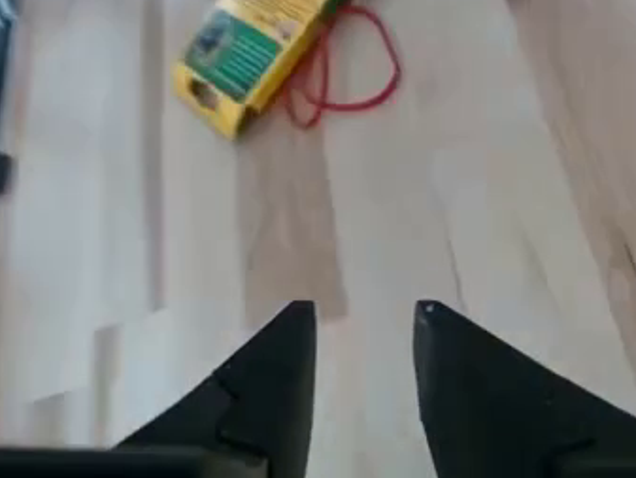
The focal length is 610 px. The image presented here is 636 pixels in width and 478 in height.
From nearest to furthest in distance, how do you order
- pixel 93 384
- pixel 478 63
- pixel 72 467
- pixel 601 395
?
pixel 72 467
pixel 601 395
pixel 478 63
pixel 93 384

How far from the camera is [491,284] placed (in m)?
0.209

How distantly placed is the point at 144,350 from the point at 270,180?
0.314 ft

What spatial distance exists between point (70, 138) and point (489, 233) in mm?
257

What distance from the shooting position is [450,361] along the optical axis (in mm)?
83

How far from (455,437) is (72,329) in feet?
0.860

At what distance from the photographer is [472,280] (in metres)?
0.213

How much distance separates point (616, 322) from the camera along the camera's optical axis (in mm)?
187

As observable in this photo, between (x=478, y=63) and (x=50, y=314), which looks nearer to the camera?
(x=478, y=63)

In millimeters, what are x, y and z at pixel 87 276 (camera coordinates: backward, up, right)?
(-311, -19, -118)

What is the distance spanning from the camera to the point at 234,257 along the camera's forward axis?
0.267m

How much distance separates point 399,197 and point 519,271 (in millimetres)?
55

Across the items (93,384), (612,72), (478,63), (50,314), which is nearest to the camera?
(612,72)

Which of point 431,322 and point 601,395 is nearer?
point 431,322

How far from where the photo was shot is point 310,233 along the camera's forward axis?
252mm

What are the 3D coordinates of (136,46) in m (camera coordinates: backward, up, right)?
(-0.356, 0.114, -0.107)

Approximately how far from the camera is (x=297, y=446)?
0.077 metres

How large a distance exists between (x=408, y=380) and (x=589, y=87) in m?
0.120

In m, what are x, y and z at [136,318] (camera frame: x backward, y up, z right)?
(-0.285, -0.037, -0.085)

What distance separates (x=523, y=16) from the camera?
23.5cm

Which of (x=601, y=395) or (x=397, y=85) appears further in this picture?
(x=397, y=85)

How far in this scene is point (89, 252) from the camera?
1.036 ft

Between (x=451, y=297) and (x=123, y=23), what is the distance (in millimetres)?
274
